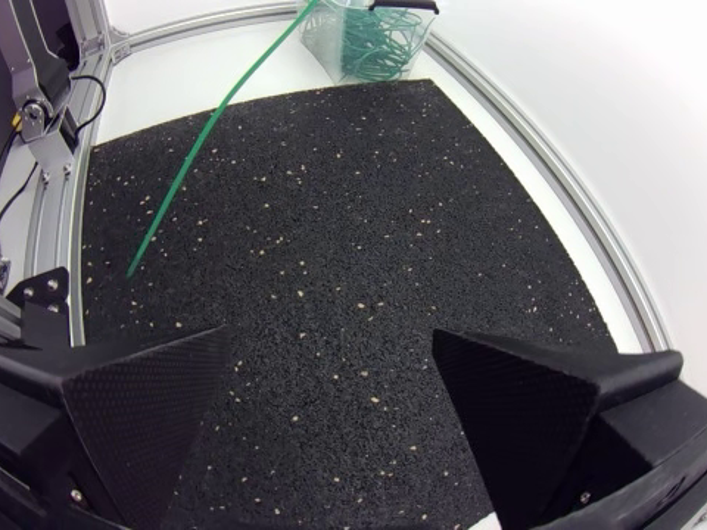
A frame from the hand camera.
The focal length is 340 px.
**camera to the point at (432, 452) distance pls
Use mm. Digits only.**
268

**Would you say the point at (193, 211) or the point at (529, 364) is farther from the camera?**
point at (193, 211)

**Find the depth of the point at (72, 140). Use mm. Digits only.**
321

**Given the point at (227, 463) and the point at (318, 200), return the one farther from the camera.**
point at (318, 200)

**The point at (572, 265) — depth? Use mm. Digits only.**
391

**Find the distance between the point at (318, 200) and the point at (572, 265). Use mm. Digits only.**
350

